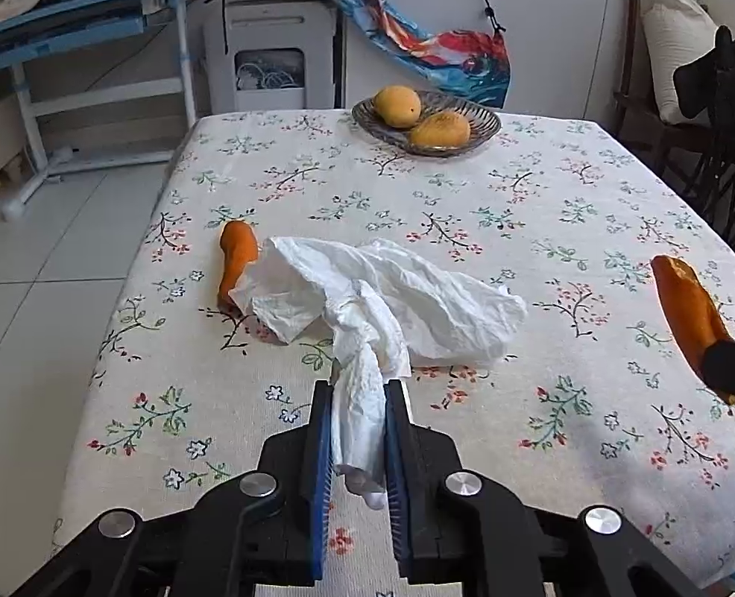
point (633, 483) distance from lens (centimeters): 17.6
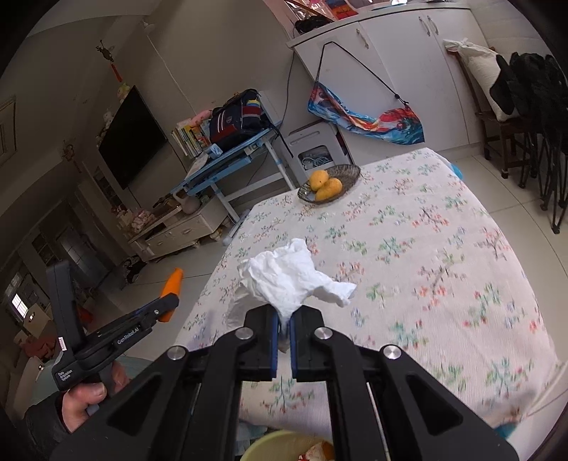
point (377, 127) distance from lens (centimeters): 97.9
